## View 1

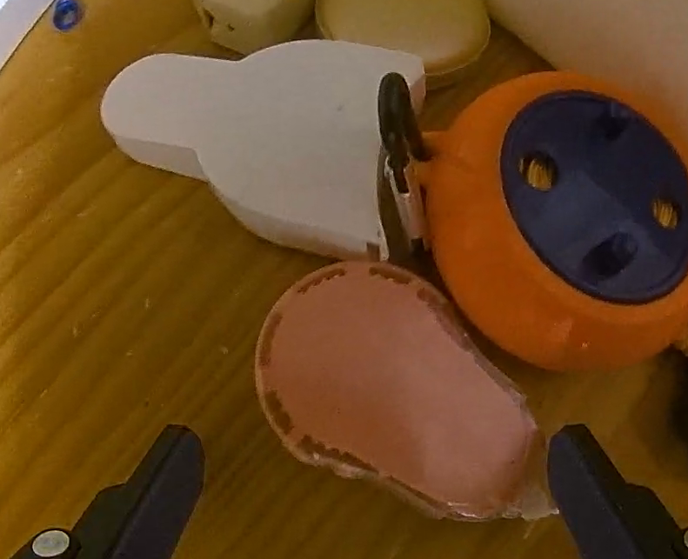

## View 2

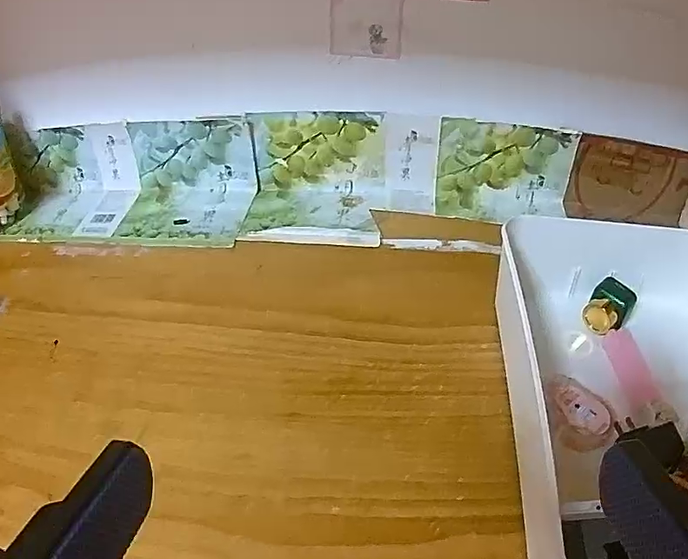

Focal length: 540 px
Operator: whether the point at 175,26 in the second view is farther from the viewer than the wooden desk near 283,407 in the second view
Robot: Yes.
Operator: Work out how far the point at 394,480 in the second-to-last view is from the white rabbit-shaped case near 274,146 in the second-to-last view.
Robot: Best guess: 79 millimetres.
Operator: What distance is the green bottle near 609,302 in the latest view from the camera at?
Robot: That's 430 millimetres.
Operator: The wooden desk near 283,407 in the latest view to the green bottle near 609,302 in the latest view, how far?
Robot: Estimated: 292 millimetres.
